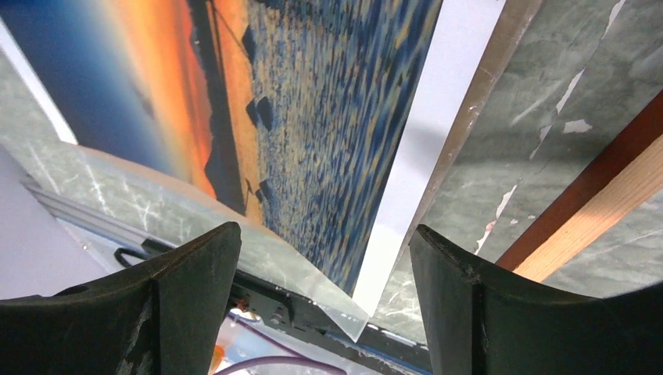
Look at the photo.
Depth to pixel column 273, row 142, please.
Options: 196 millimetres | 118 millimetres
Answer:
196 millimetres
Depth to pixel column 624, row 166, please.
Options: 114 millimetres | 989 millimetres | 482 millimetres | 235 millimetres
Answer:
114 millimetres
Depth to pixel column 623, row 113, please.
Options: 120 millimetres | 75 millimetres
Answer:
120 millimetres
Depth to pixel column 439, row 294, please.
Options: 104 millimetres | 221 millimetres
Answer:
104 millimetres
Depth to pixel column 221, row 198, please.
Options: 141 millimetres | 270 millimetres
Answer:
270 millimetres
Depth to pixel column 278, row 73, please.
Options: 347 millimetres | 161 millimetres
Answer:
161 millimetres
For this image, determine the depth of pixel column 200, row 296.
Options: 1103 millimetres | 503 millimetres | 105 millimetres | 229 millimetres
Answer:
105 millimetres
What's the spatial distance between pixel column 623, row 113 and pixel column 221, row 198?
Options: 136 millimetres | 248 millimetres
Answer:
248 millimetres
